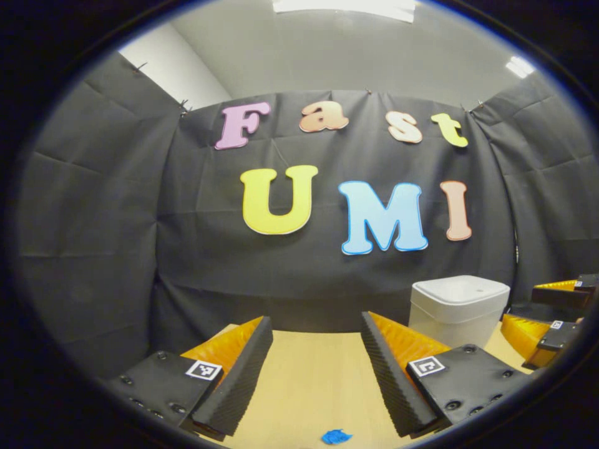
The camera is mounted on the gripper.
I'm trying to figure out how much farther back the surface at (314, 120) is than the surface at (288, 344). Any idea? 26.7 centimetres
Depth check: which is nearer the camera, the surface at (323, 172) or the surface at (285, 335)? the surface at (285, 335)
If I'm looking through this camera, how far away is the surface at (174, 333)? 85.0 centimetres
Estimate the distance between the camera and the surface at (379, 191). 87.1 centimetres
Along the viewing direction, how far away is the surface at (465, 136)? 89.7 centimetres
